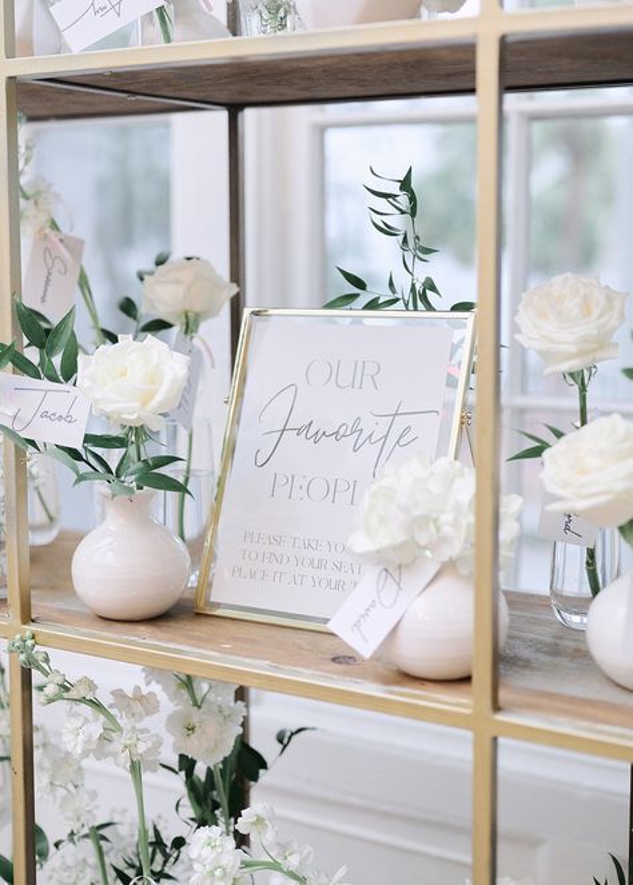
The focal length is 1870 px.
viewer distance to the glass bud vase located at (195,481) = 160.7 cm
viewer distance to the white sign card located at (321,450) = 148.6 cm
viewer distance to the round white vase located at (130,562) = 145.4 cm
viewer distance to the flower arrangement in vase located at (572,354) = 139.2 cm
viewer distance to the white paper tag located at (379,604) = 134.8 cm
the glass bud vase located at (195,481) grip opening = 5.0 cm
